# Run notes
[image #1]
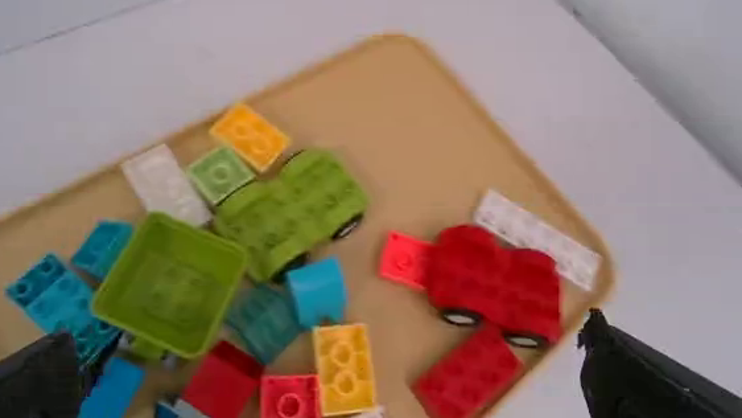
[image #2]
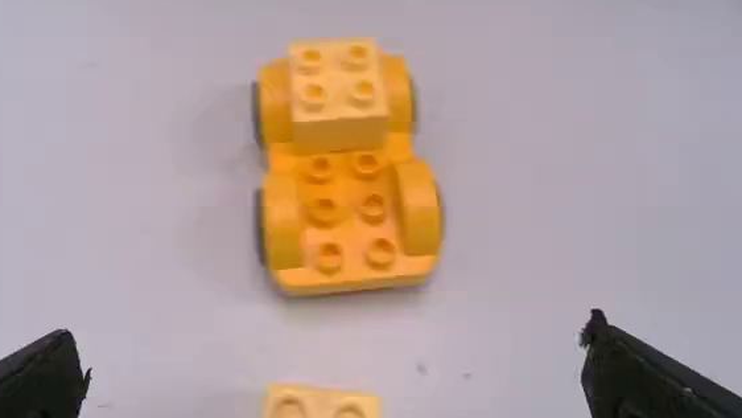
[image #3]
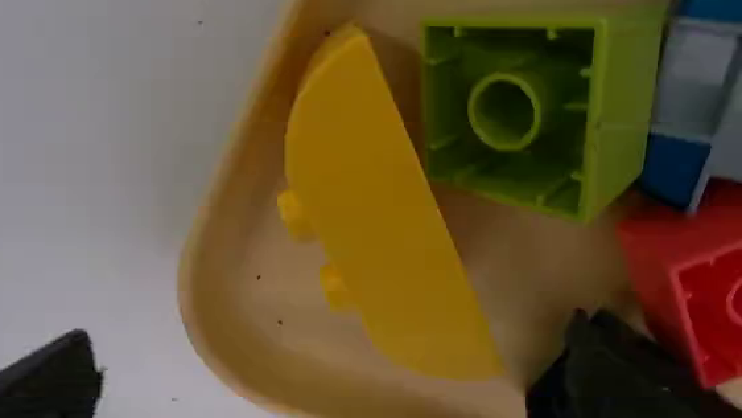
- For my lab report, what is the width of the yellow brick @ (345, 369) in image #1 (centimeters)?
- 3.3 cm
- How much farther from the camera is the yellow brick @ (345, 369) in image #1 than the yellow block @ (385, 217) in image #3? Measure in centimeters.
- 21.2 cm
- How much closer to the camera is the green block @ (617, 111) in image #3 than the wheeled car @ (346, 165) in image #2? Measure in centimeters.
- 9.7 cm
